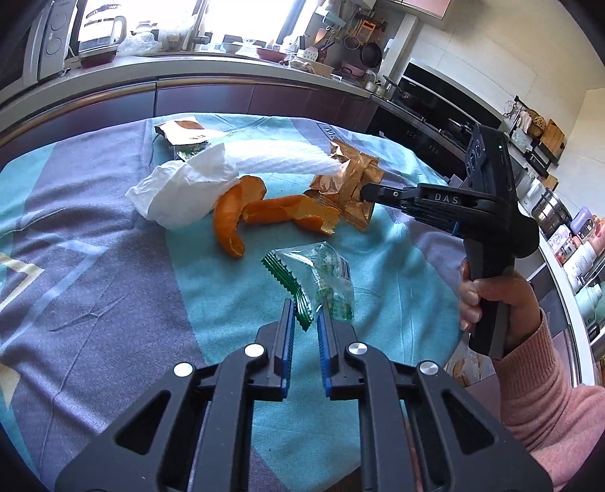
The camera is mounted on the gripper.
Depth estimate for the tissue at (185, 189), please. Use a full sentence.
The estimated depth of the tissue at (185, 189) from the camera is 14.8cm.
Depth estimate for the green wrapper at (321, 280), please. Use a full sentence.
The estimated depth of the green wrapper at (321, 280) from the camera is 12.5cm.
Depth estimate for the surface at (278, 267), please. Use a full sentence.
The estimated depth of the surface at (278, 267) from the camera is 12.6cm.
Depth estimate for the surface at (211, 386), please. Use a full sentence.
The estimated depth of the surface at (211, 386) from the camera is 6.2cm.
